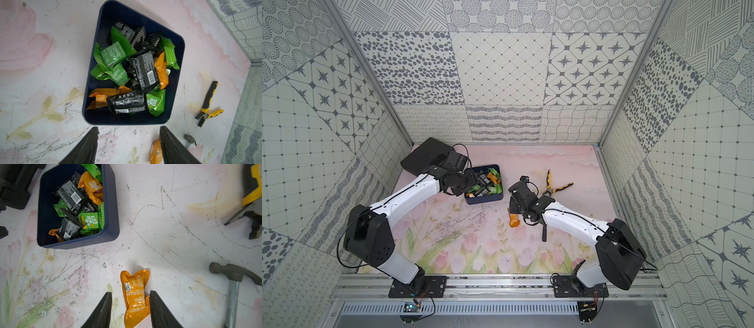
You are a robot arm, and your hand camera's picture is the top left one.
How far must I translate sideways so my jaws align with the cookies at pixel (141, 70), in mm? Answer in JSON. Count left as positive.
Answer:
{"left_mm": -23}
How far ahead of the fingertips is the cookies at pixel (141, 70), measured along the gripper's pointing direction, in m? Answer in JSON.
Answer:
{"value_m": 0.095}
